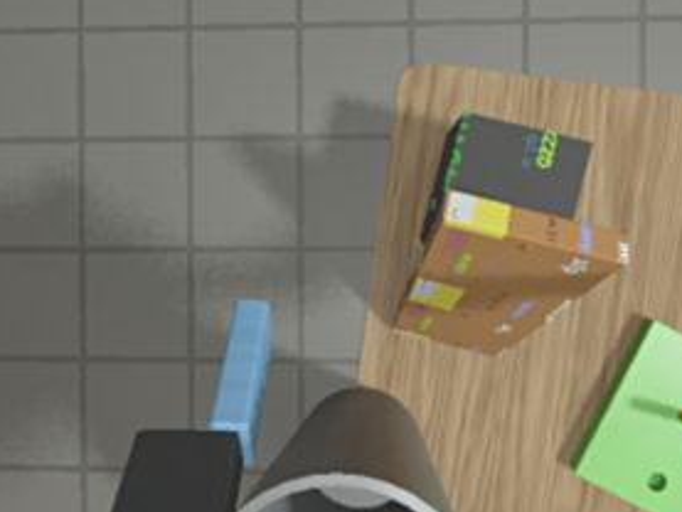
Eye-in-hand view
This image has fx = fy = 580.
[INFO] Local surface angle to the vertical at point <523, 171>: 90 deg
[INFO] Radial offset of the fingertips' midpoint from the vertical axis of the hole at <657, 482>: 12.5 centimetres
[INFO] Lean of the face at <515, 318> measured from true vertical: 27 deg
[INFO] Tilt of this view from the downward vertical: 7 deg
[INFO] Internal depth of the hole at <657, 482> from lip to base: 0.6 centimetres
